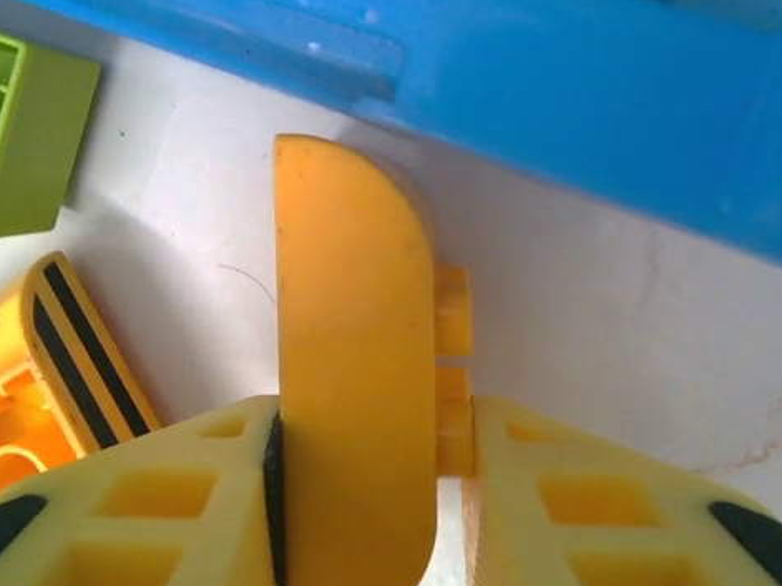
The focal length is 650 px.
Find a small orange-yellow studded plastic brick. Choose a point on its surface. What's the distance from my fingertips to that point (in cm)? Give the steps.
Where the fingertips would meet: at (374, 429), depth ~ 9.4 cm
Small orange-yellow studded plastic brick: at (349, 279), depth ~ 7.9 cm
Forward = object depth - fingertip depth = 7.9 - 9.4 = -1.5 cm
Right of the fingertips ~ -0.3 cm
Down from the fingertips ~ -2.4 cm
Distance = sqrt(forward**2 + right**2 + down**2) = sqrt((-1.5)**2 + (-0.3)**2 + (-2.4)**2) = 2.8 cm
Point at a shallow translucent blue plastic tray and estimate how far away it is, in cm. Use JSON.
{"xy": [618, 97], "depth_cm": 4.8}
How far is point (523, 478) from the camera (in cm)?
6.8
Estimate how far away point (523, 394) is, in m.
0.105
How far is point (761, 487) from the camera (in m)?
0.098
